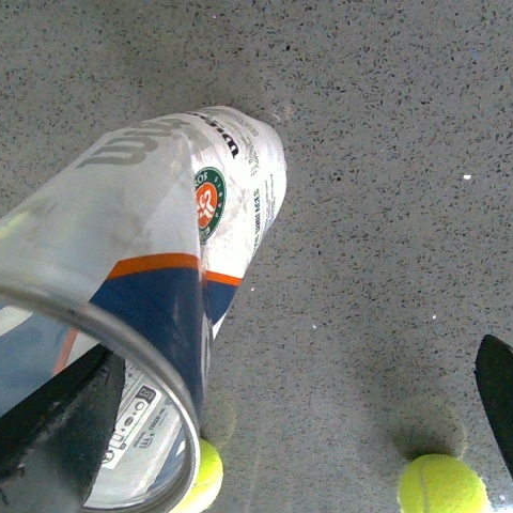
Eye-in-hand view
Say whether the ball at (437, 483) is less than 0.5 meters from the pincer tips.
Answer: Yes.
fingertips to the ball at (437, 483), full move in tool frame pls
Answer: Right: 0.133 meters, down: 0.249 meters, forward: 0.125 meters.
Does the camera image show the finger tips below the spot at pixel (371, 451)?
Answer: No.
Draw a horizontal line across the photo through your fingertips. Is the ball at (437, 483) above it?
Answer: No.
